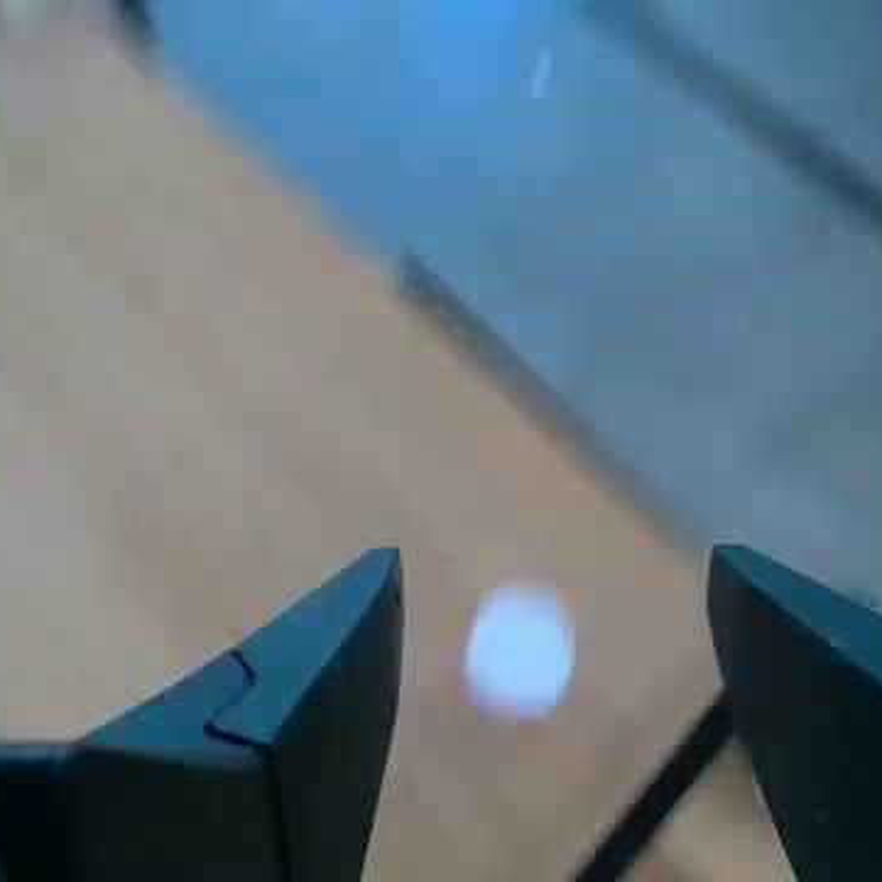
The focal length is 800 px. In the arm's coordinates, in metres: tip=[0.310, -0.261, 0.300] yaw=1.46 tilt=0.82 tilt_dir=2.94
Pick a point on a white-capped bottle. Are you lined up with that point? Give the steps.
White-capped bottle: pixel (518, 650)
Going straight down, the gripper lands at: (477, 720)
Gap right in the image ~ 0.014 m
Gap up in the image ~ 0.023 m
Image right, in the arm's axes = (cos(yaw), sin(yaw)) = (cos(1.46), sin(1.46)) = (0.111, 0.994)
Image up, in the arm's axes = (-sin(yaw), cos(yaw)) = (-0.994, 0.111)
Move = gap right * image right + gap up * image up = 0.014 * (0.111, 0.994) + 0.023 * (-0.994, 0.111) = (-0.021, 0.016) m
New position = tip + move = (0.310, -0.261) + (-0.021, 0.016) = (0.289, -0.245) m
Length of the move = sqrt((-0.021)**2 + 0.016**2) = 0.026 m
Lined up (within 0.02 m)? 0.026 >= 0.02, so no
